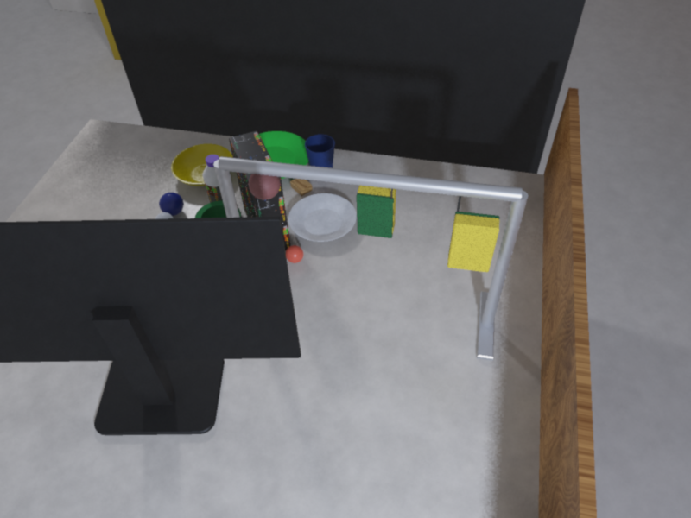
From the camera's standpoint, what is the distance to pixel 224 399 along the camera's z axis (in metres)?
1.121

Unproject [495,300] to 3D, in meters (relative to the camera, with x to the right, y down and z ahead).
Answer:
(0.281, 0.077, 1.126)

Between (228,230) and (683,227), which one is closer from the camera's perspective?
(228,230)

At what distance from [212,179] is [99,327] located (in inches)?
21.26

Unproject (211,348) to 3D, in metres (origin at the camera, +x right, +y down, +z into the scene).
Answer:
(-0.226, 0.150, 1.010)

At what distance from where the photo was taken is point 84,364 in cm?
117.8

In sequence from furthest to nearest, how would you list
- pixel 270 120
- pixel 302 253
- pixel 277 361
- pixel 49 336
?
1. pixel 270 120
2. pixel 302 253
3. pixel 277 361
4. pixel 49 336

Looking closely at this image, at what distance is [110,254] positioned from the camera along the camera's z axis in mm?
829

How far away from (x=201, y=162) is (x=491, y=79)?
2.628 feet

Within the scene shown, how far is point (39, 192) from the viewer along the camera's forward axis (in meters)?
1.511

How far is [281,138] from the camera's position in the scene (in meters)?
1.607

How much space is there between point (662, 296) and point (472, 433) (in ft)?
4.987

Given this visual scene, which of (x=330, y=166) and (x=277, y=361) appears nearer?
(x=277, y=361)

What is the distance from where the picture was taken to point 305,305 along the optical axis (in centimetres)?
125.9

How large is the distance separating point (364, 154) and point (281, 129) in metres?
0.434

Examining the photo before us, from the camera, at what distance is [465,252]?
3.331 feet

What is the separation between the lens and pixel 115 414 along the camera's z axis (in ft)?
3.594
